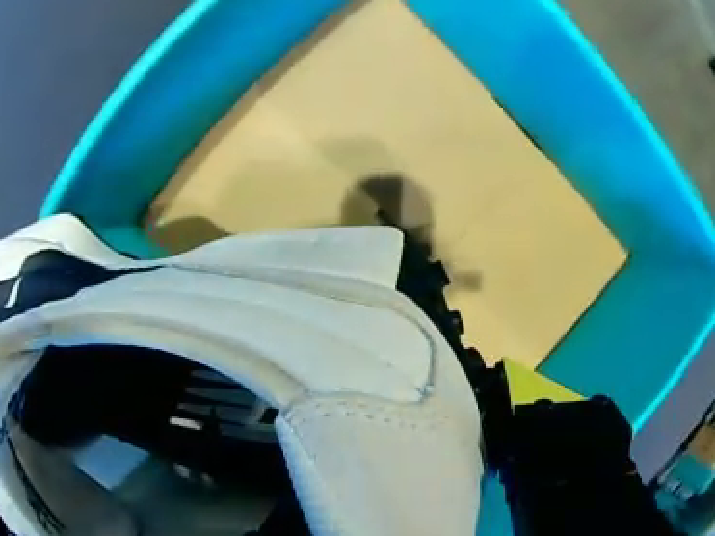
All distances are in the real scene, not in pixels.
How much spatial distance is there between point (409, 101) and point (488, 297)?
17.8 cm

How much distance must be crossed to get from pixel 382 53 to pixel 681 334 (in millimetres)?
321

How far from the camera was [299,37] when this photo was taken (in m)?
0.281

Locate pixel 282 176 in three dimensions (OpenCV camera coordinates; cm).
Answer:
(-6.1, -6.9, 31.0)

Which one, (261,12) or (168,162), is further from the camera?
(168,162)

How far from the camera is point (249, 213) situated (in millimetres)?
314

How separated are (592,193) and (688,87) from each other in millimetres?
1410

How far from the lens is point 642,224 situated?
0.265 metres

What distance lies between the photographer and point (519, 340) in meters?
0.345

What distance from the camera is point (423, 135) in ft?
1.005

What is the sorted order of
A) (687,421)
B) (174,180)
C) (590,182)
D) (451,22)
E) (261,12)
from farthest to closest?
1. (687,421)
2. (174,180)
3. (590,182)
4. (451,22)
5. (261,12)

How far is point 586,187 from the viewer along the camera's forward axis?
0.976ft

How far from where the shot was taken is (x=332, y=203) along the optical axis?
31.5 cm

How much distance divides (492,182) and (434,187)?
0.050m

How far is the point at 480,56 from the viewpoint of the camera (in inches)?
10.33

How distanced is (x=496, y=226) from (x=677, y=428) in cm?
41.3

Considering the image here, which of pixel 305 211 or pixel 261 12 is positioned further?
pixel 305 211

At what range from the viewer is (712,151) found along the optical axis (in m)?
1.094

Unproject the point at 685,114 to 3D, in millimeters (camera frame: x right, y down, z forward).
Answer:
(1192, -555, 1060)

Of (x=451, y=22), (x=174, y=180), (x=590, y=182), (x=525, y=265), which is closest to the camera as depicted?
(x=451, y=22)

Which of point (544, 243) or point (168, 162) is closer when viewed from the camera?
point (168, 162)

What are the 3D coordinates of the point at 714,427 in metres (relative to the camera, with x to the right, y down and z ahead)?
(1.049, 0.569, 0.838)

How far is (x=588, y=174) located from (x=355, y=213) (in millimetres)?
190
